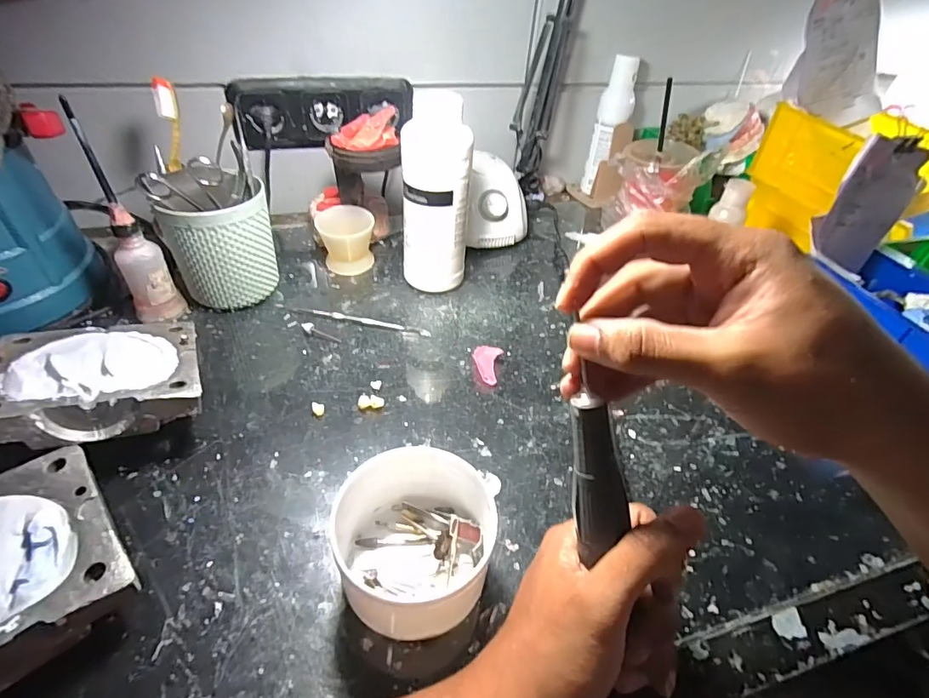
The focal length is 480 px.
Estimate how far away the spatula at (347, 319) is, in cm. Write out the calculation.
Edge pixels: (278, 306), (429, 333)
True size: about 15.5 cm
Size in pixels = sqrt((429 - 278)^2 + (333 - 306)^2) = 153 px
Distance from the camera = focal length * true size / size in pixels = 480 * 15.5 / 153 = 48.6 cm
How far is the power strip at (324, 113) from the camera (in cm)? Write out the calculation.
Edge pixels: (224, 99), (413, 94)
True size: about 23.7 cm
Size in pixels = sqrt((413 - 224)^2 + (99 - 94)^2) = 189 px
Distance from the camera = focal length * true size / size in pixels = 480 * 23.7 / 189 = 60.2 cm
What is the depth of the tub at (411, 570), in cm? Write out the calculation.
Edge pixels: (412, 445), (412, 641)
True size: about 12.2 cm
Size in pixels = 641 - 445 = 196 px
Distance from the camera = focal length * true size / size in pixels = 480 * 12.2 / 196 = 29.9 cm
